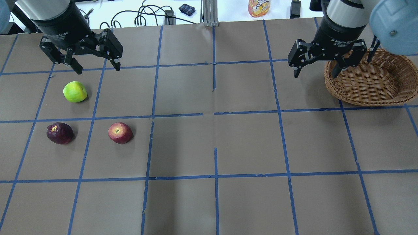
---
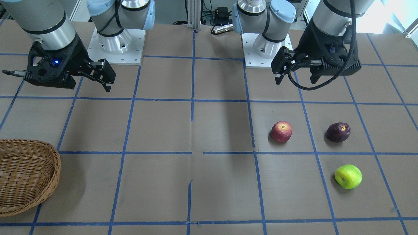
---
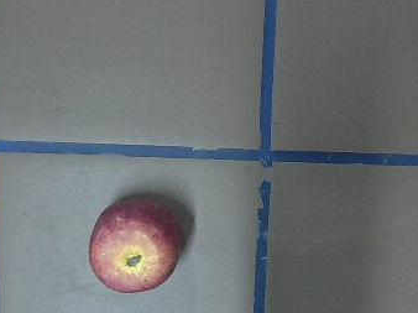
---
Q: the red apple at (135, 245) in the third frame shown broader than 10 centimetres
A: no
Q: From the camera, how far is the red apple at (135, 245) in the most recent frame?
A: Roughly 44.5 centimetres from the viewpoint.
